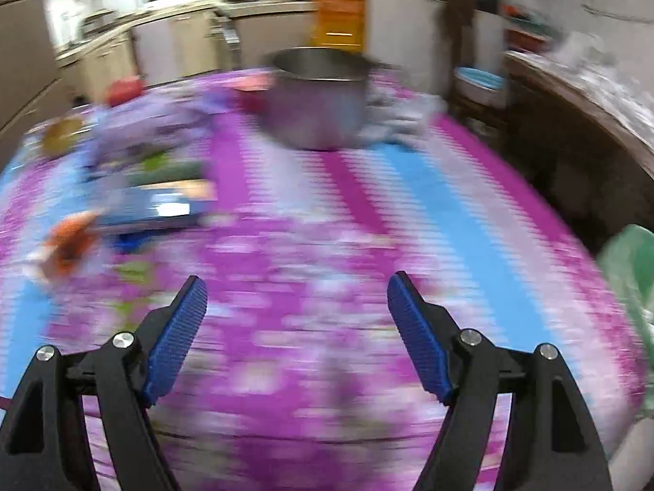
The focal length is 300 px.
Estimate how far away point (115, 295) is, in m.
0.191
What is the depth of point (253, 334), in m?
0.175
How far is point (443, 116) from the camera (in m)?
0.399
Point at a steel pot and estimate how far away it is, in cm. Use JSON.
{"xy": [315, 107], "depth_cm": 29.0}
